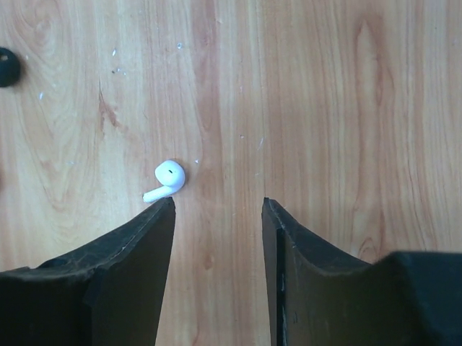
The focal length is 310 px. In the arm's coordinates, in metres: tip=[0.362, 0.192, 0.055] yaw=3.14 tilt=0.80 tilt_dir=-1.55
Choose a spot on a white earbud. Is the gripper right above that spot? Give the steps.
White earbud: pixel (169, 171)
Spot straight below the gripper: (219, 195)
Error right in the picture ≈ -0.030 m
Error up in the picture ≈ 0.016 m
Picture right, in the arm's axes = (cos(yaw), sin(yaw)) = (cos(3.14), sin(3.14)) = (-1.000, 0.002)
Picture up, in the arm's axes = (-sin(yaw), cos(yaw)) = (-0.002, -1.000)
Move = error right × picture right + error up × picture up = -0.030 × (-1.000, 0.002) + 0.016 × (-0.002, -1.000) = (0.030, -0.016) m
Goal = tip + move = (0.362, 0.192) + (0.030, -0.016) = (0.392, 0.176) m
Length of the move = √(0.030² + (-0.016)²) = 0.034 m
Lined up (within 0.02 m)? 0.034 ≥ 0.02, so no
